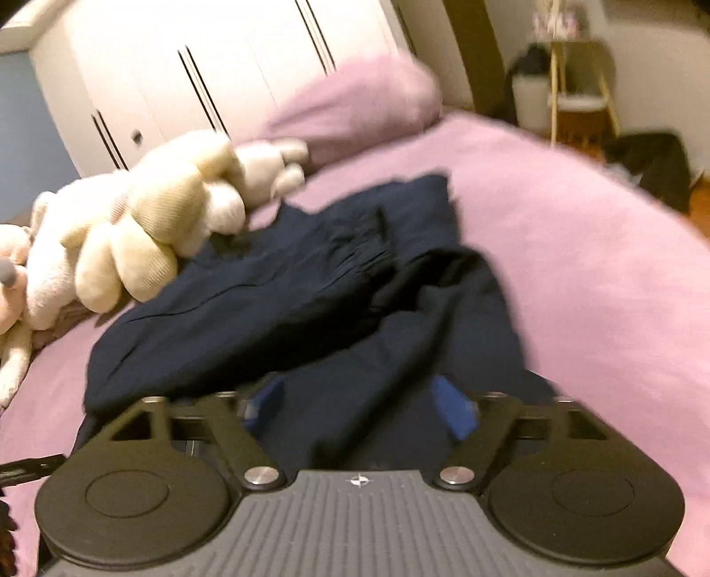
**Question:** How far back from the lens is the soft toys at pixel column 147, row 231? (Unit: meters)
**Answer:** About 0.526 m from the camera.

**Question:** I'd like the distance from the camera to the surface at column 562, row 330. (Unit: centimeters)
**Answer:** Around 19.7 cm.

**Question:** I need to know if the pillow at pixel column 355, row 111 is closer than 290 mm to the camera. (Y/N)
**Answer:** N

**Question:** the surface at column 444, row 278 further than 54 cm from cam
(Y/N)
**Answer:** N

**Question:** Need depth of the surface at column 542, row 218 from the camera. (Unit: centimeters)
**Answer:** About 30.3 cm from the camera.

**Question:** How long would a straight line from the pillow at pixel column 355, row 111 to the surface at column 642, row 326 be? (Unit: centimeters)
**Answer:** I get 70.5 cm.

